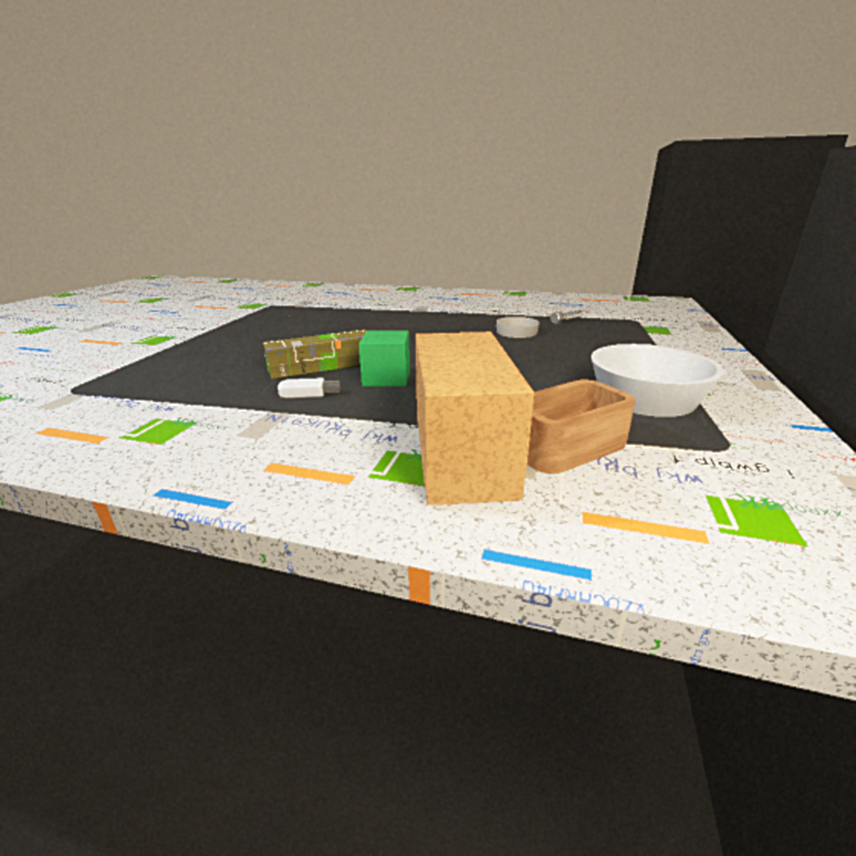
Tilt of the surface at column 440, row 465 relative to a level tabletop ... 90°
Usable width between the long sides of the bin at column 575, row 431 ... 37mm
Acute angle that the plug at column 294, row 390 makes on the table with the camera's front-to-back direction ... 85°
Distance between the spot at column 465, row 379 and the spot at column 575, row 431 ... 86mm
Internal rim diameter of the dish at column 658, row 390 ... 94mm
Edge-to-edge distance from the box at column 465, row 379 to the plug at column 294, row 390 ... 89mm
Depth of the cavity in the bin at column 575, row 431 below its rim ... 30mm
